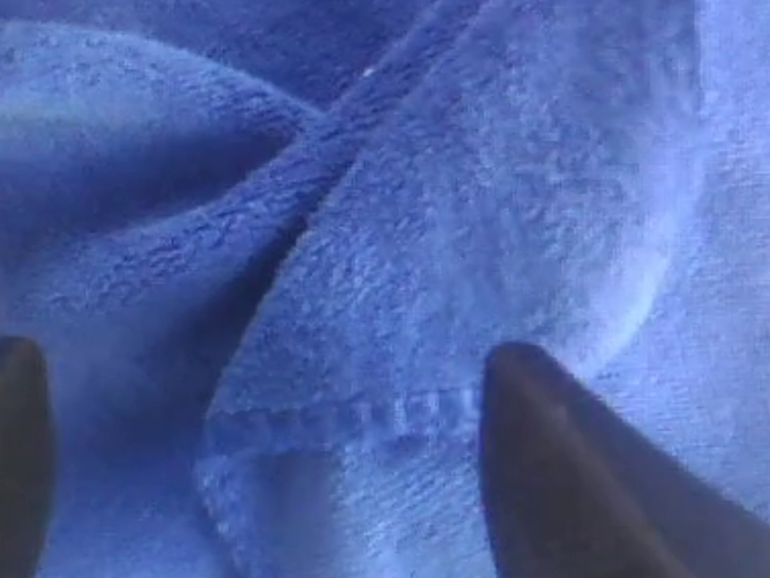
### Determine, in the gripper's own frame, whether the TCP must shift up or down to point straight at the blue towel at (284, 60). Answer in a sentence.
In the gripper's frame, the vertical direction toward the blue towel at (284, 60) is up.

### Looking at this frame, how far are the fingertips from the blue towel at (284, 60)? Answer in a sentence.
Measured from the fingertips, the blue towel at (284, 60) is 66 millimetres away.

